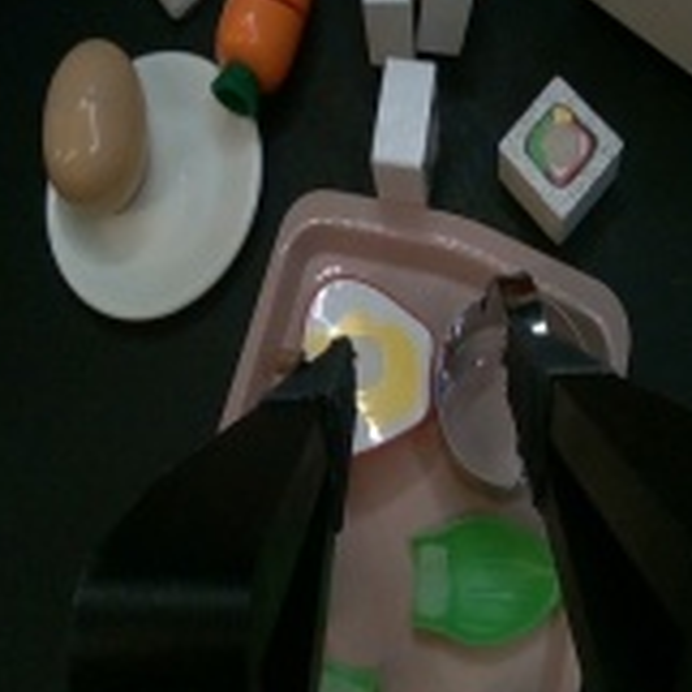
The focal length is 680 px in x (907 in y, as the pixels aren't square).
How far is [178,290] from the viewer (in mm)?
300

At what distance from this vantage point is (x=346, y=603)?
26.9 centimetres

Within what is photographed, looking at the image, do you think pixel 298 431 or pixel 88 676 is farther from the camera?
pixel 298 431

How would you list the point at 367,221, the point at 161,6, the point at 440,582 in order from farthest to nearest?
the point at 161,6 > the point at 367,221 > the point at 440,582

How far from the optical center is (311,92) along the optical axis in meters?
0.321

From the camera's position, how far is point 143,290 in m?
0.304

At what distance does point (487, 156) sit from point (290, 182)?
91mm

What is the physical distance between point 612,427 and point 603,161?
19.5 centimetres

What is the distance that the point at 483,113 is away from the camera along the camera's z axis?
30.5 centimetres

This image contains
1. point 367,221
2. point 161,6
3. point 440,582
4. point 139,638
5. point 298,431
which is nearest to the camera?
point 139,638

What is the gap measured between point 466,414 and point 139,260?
0.157 metres

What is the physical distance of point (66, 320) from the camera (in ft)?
1.030

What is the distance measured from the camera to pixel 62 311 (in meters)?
0.316

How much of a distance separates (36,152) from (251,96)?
0.384 ft

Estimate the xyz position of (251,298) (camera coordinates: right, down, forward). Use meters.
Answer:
(-0.041, -0.016, 0.303)

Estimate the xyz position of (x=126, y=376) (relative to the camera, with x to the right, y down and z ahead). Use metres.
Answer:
(-0.095, 0.009, 0.304)

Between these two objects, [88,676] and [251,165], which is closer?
[88,676]

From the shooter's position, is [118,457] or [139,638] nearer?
[139,638]

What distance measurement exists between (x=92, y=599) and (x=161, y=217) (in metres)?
0.253

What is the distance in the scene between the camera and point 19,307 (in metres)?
0.319

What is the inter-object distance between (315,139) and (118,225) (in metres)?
0.095

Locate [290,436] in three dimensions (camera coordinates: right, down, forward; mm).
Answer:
(-8, 10, 103)

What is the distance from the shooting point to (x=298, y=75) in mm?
324
